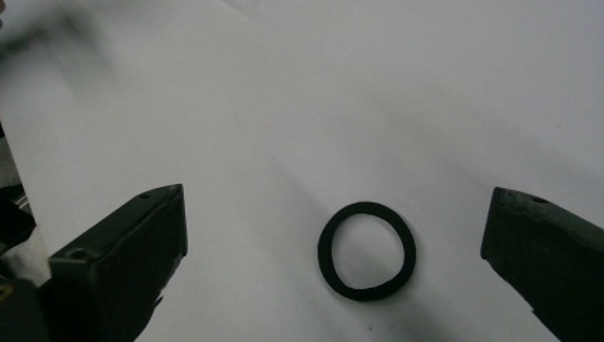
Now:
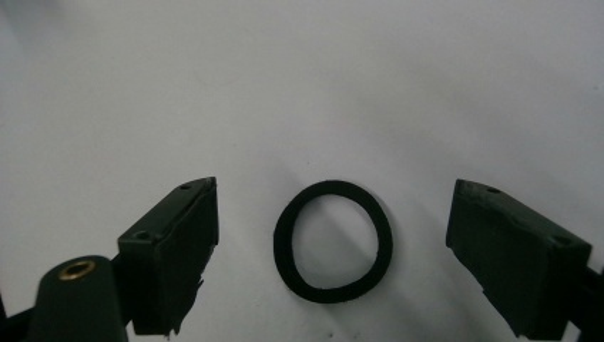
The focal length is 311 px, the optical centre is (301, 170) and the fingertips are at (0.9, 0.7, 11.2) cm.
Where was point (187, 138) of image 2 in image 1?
[232, 173]
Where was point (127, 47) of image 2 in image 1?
[172, 98]
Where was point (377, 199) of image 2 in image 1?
[400, 215]
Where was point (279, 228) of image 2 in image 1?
[322, 242]
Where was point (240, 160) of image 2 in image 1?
[280, 189]
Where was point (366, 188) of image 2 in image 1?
[391, 207]
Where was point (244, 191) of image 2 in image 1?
[287, 214]
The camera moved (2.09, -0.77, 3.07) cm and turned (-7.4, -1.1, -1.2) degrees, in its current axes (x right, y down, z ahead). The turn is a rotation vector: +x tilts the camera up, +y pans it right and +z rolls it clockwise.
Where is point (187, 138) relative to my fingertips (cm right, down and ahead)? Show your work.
In image 1: (232, 173)
Lens distortion: small
With the camera's turn undone = (232, 173) rotated by (7.4, 1.1, 1.2) degrees = (238, 131)
Shift in x = 238 - 187 = 51 px
Pixels from centre = 238 - 301 = -63 px
Depth = (focal length * move right - pixels from centre * move ahead) / shift = (311 * 2.09 - (-63) * 3.07) / 51 = (649.99 - (-193.41)) / 51 = 843.4 / 51 = 16.5 cm
Right of the camera = (x - centre x) * depth / focal length = (187 - 301) * 16.5 / 311 = -6.0 cm
Down from the camera = (y - centre y) * depth / focal length = (138 - 170) * 16.5 / 311 = -1.7 cm
From the fingertips = (right, down, depth) - fingertips = (-6.0, -1.7, 16.5) - (0.9, 0.7, 11.2) = (-6.9, -2.4, 5.3) cm
Would the fingertips close on that exact spot? no
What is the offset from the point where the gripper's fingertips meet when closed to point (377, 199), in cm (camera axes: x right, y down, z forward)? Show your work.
In image 1: (400, 215)
Lens distortion: small
With the camera's turn undone = (400, 215) rotated by (7.4, 1.1, 1.2) degrees = (405, 177)
Shift in x = 405 - 377 = 28 px
Pixels from centre = 405 - 301 = 104 px
Depth = (focal length * move right - pixels from centre * move ahead) / shift = (311 * 2.09 - 104 * 3.07) / 28 = (649.99 - 319.28) / 28 = 330.71 / 28 = 11.8 cm
Right of the camera = (x - centre x) * depth / focal length = (377 - 301) * 11.8 / 311 = 2.9 cm
Down from the camera = (y - centre y) * depth / focal length = (199 - 170) * 11.8 / 311 = 1.1 cm
From the fingertips = (right, down, depth) - fingertips = (2.9, 1.1, 11.8) - (0.9, 0.7, 11.2) = (2.0, 0.4, 0.6) cm
Would the fingertips close on that exact spot? maybe
